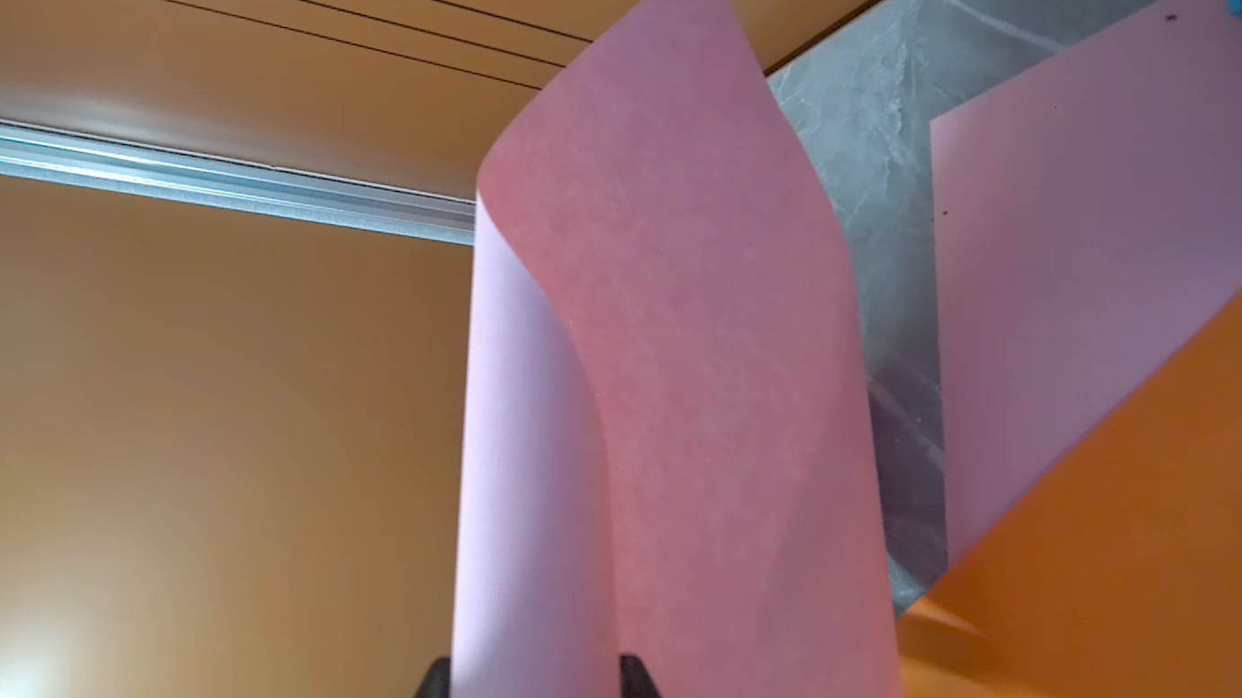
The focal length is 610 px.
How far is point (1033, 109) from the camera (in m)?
0.198
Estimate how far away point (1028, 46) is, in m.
0.201
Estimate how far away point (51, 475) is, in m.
0.644
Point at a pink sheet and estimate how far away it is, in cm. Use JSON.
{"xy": [1127, 177], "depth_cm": 17.2}
